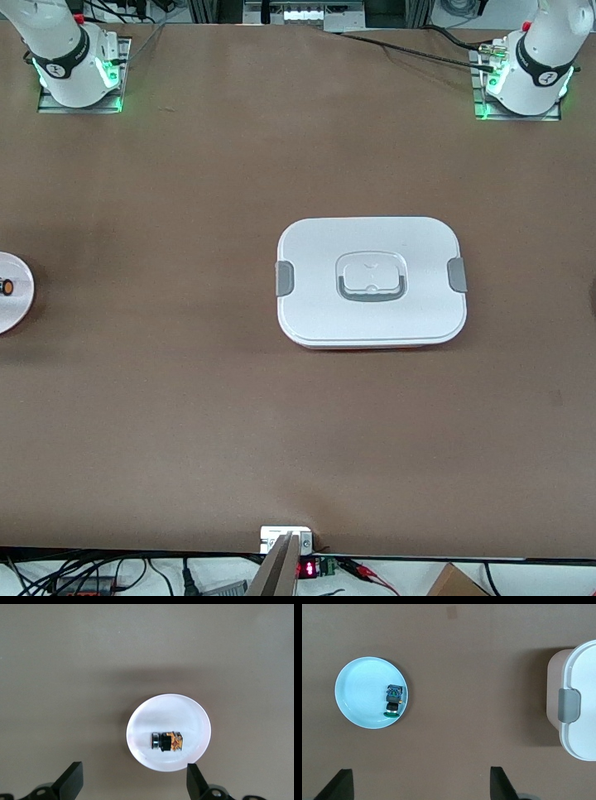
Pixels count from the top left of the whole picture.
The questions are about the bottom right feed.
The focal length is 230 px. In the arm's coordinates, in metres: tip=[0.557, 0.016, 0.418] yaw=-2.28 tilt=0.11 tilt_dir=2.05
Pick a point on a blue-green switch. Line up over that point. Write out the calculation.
Blue-green switch: pixel (394, 701)
Going straight down, the gripper lands at: (440, 676)
Error right in the image ~ -0.114 m
Error up in the image ~ -0.057 m
Image right, in the arm's axes = (cos(yaw), sin(yaw)) = (cos(-2.28), sin(-2.28)) = (-0.651, -0.759)
Image up, in the arm's axes = (-sin(yaw), cos(yaw)) = (0.759, -0.651)
Move = error right * image right + error up * image up = -0.114 * (-0.651, -0.759) + (-0.057) * (0.759, -0.651) = (0.031, 0.124) m
Target = tip + move = (0.557, 0.016) + (0.031, 0.124) = (0.588, 0.140) m
Length of the move = sqrt(0.031**2 + 0.124**2) = 0.128 m
Lined up before moving (within 0.02 m)? 0.128 >= 0.02, so no
